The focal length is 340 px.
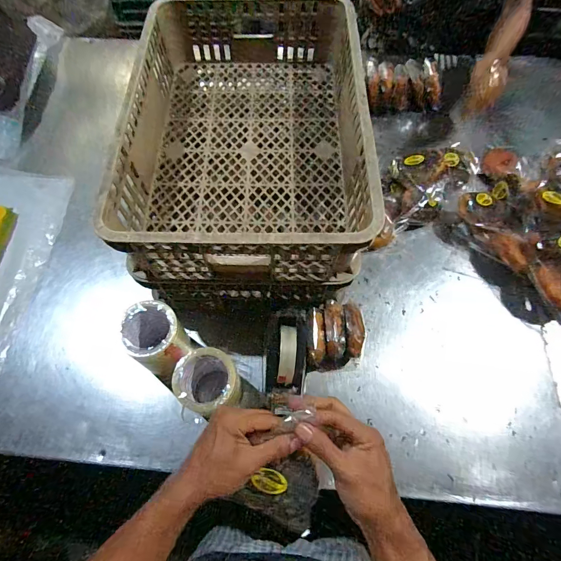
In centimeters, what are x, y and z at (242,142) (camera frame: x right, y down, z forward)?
(-8.3, -29.2, 73.5)

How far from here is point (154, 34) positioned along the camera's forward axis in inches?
27.53

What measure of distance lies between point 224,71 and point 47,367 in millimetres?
768

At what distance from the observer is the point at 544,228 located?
2.335 ft

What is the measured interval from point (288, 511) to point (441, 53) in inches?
51.62

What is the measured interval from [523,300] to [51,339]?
3.193ft

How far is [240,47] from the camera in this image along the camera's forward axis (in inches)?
32.64

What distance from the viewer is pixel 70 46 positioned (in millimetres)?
1209

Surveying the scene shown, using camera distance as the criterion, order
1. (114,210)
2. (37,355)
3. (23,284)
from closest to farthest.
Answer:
(114,210) < (37,355) < (23,284)

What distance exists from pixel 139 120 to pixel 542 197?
78.8 centimetres

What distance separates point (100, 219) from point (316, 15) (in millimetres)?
680

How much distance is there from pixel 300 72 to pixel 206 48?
9.01 inches

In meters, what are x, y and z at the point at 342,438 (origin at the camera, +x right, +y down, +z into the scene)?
(0.065, 0.167, 0.359)

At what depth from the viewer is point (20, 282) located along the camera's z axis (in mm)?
726

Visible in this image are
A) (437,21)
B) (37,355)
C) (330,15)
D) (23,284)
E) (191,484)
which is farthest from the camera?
(437,21)

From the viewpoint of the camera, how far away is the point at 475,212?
2.490 feet

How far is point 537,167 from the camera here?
0.92 metres

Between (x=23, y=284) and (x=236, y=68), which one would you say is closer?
(x=23, y=284)

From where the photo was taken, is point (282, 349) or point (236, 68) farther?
point (236, 68)

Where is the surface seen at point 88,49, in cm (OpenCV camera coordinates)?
(-67.7, -81.2, 120.3)

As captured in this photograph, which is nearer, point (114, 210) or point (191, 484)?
point (191, 484)

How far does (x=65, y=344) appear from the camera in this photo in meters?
0.67

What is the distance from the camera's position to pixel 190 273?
58.7 cm
